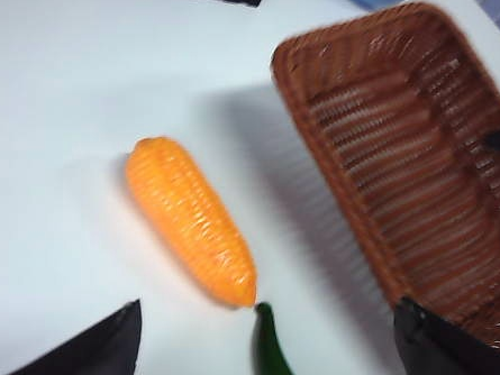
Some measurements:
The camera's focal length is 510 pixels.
Question: Gripper to the right of the basket near (441, 190)? Return a boolean.
Answer: false

Question: For a robot that picked up the corn, which way would it carry it to reach the basket near (441, 190), left or right in the frame?
Answer: right

Question: moving the gripper 80 cm forward: do the fingertips end up past the basket near (441, 190)? Return a boolean.
Answer: true

